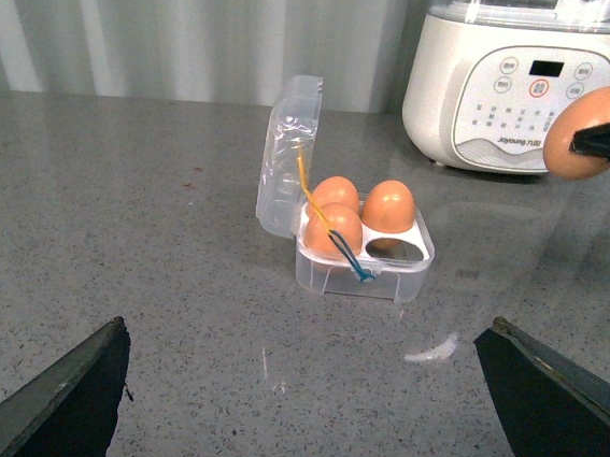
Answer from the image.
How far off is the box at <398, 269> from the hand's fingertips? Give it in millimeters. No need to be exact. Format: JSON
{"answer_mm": 220}

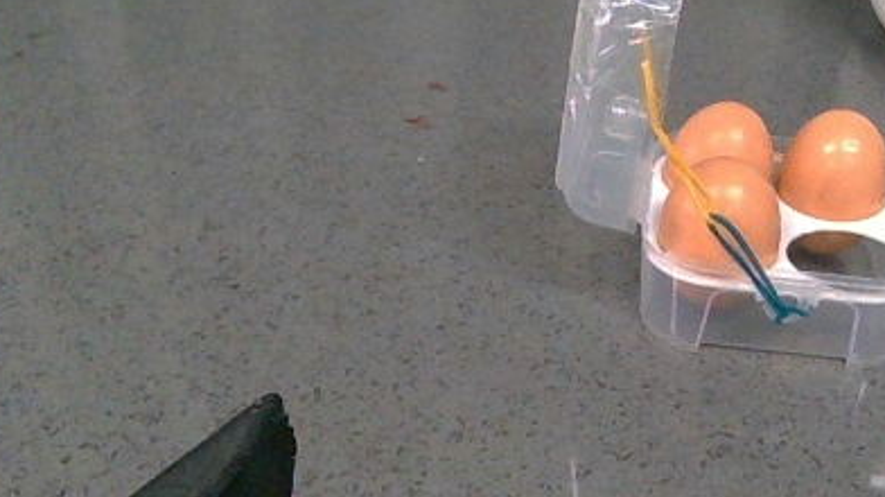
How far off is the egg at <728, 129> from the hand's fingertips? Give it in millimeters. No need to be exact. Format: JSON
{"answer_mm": 256}

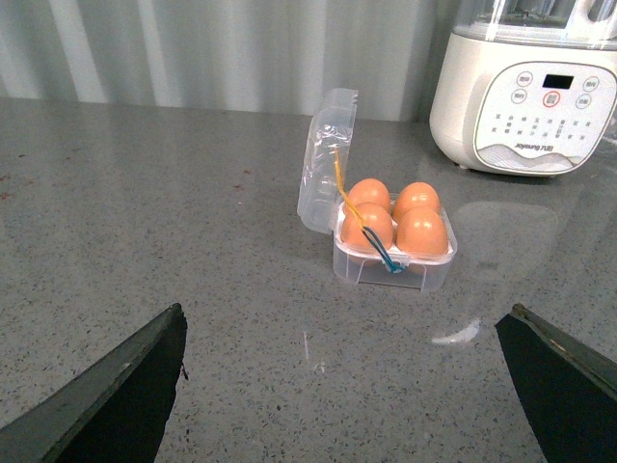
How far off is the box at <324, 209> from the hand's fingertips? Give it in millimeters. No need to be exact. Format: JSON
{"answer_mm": 226}

